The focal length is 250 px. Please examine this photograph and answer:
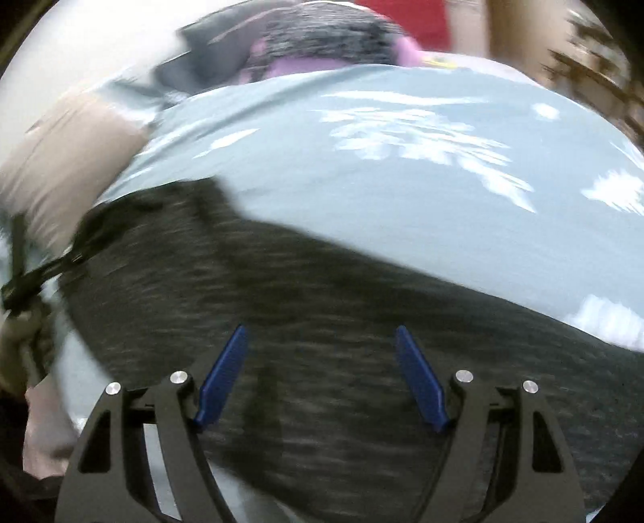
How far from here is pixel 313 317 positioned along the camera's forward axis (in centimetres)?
15.2

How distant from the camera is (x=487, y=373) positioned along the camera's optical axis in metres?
0.103

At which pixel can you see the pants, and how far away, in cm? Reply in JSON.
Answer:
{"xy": [282, 290], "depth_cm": 16.7}

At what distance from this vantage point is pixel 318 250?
0.181m

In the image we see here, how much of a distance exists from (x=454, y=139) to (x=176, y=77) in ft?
4.161

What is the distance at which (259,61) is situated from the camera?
885 mm

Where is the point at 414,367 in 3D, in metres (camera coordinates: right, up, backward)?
(0.038, -0.041, -0.086)

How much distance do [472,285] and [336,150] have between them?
21.6 cm

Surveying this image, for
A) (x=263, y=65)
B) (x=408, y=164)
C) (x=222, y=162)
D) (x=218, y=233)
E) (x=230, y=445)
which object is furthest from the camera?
(x=263, y=65)

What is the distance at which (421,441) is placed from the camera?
3.56 inches

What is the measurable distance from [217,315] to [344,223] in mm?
123

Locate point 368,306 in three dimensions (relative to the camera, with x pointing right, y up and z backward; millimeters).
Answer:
(30, -26, -149)

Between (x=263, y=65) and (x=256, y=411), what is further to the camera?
(x=263, y=65)

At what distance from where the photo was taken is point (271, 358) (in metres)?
0.138

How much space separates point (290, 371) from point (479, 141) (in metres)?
0.335

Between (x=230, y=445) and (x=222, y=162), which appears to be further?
(x=222, y=162)

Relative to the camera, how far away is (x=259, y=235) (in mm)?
198

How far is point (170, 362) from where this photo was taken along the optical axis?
5.51 inches
